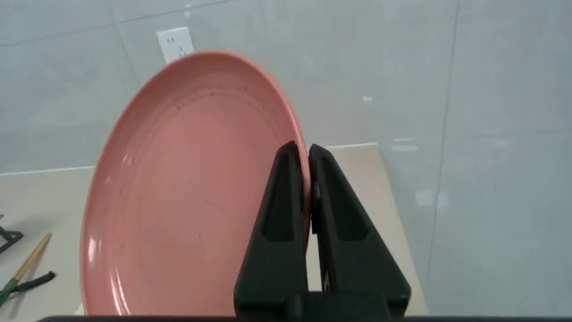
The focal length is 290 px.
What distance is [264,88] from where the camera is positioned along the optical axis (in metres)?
0.133

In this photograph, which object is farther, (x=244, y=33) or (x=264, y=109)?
(x=244, y=33)

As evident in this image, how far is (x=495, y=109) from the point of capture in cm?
62.1

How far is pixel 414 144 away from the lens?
2.276 ft

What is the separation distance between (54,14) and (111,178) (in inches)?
28.20

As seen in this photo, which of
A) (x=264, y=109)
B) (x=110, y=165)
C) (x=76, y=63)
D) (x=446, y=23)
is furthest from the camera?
(x=76, y=63)

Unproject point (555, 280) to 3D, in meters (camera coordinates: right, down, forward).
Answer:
(0.820, 0.358, 0.864)

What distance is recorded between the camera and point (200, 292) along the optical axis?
140mm

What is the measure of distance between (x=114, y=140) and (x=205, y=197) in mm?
72

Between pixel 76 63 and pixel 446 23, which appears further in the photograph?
pixel 76 63

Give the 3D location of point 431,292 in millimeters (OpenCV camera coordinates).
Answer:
(502, 442, 972)

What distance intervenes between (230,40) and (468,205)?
727 millimetres

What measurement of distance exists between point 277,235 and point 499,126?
0.748m

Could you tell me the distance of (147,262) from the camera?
16.1 cm

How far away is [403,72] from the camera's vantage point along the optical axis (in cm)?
60.8

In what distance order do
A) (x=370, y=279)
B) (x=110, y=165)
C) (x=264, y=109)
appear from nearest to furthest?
(x=370, y=279) → (x=264, y=109) → (x=110, y=165)

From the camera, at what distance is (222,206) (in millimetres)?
147

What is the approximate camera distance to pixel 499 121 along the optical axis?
0.633 meters

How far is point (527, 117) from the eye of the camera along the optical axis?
0.621 meters

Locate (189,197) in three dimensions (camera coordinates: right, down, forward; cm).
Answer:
(-5.1, 2.0, 15.8)

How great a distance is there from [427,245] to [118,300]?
896 mm

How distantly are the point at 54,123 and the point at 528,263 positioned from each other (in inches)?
56.58

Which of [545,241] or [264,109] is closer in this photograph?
[264,109]
